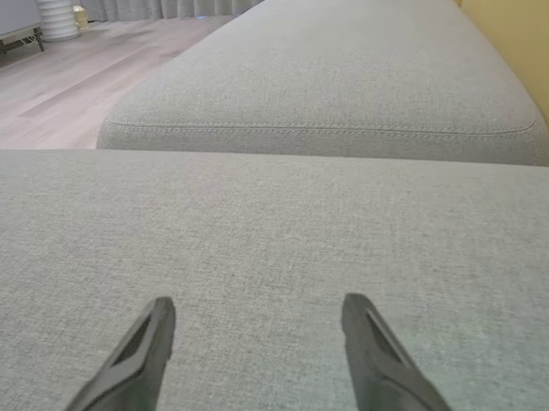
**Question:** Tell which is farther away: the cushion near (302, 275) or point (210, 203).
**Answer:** Looks like point (210, 203).

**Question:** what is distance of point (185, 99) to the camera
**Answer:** That's 53.4cm.

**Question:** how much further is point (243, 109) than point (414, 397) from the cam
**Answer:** Estimated 43.6cm.

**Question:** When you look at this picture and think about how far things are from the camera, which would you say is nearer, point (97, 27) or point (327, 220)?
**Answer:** Point (327, 220), by the look of it.

